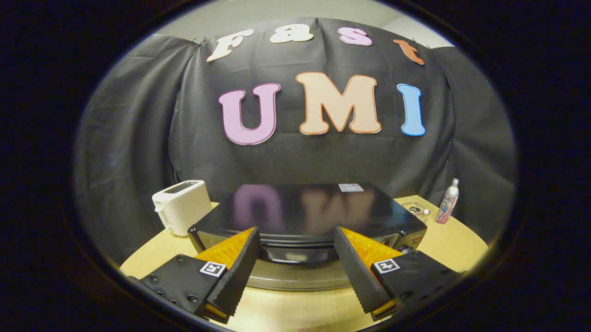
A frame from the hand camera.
distance camera to the black toaster oven @ (x=304, y=207):
228 mm
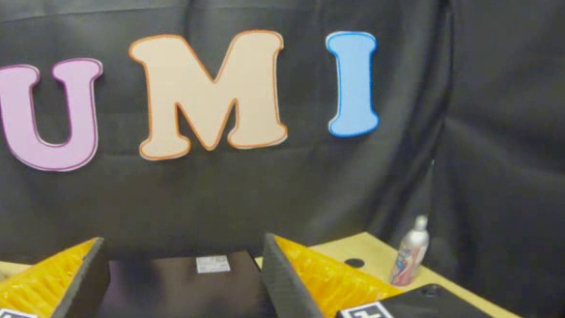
distance camera to the small bottle @ (x=410, y=249):
628 mm
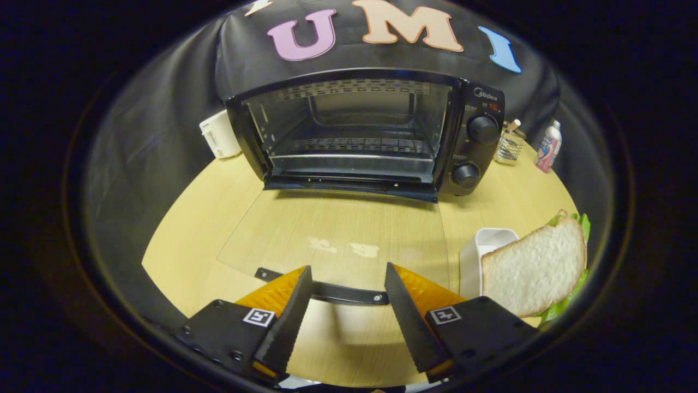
distance camera to pixel (x=439, y=206):
251 mm
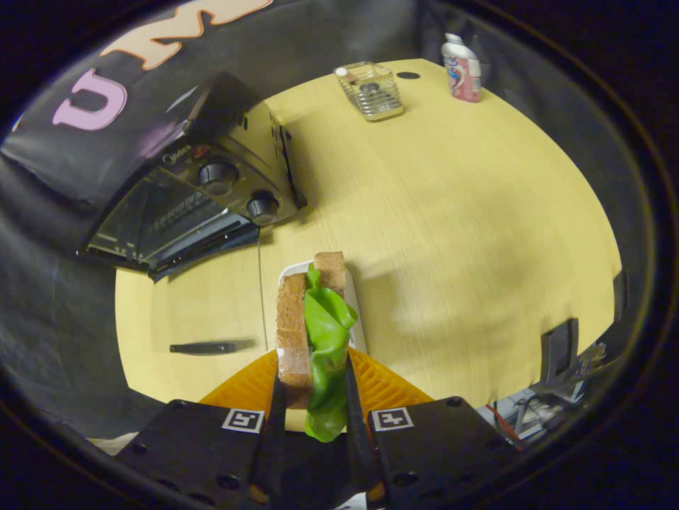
distance camera to the pale wooden counter @ (x=460, y=212):
249 mm
